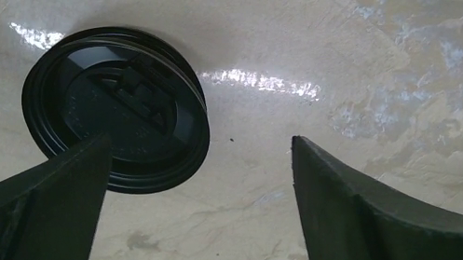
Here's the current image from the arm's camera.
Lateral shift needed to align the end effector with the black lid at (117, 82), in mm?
It's 43 millimeters to the left.

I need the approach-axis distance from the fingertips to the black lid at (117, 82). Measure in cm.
4.1 centimeters or so.

